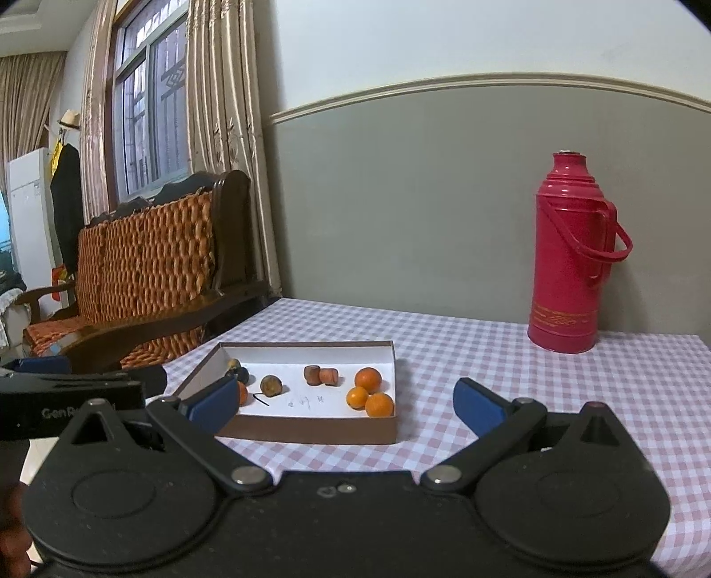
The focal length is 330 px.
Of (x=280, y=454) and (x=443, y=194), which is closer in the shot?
(x=280, y=454)

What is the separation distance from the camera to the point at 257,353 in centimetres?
60.0

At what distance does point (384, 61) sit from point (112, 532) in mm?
922

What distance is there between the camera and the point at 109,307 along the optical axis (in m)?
1.26

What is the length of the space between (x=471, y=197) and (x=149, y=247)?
107.8 cm

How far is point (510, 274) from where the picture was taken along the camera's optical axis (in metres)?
0.68

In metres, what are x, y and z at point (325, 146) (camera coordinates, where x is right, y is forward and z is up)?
(-0.058, 0.823, 0.413)

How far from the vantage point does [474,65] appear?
1.891ft

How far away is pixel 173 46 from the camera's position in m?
1.27

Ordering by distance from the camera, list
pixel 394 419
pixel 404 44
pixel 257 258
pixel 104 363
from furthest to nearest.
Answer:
1. pixel 257 258
2. pixel 404 44
3. pixel 104 363
4. pixel 394 419

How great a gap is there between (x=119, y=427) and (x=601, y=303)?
81.1 cm

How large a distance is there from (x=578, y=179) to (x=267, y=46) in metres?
0.98

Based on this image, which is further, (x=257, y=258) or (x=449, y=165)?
(x=257, y=258)

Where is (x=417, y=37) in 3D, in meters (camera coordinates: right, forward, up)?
(0.175, 0.614, 0.653)

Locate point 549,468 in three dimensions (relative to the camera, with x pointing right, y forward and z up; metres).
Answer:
(0.042, 0.052, -0.035)

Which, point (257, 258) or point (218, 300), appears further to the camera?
point (257, 258)

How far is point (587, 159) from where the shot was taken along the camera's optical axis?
51.2 centimetres

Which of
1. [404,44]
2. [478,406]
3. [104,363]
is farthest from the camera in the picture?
[404,44]

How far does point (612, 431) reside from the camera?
0.200 feet

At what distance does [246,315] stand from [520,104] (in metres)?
0.89

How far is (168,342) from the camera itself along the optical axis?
990 mm

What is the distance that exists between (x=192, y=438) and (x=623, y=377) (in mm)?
629

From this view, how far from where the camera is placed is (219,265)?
0.88 meters
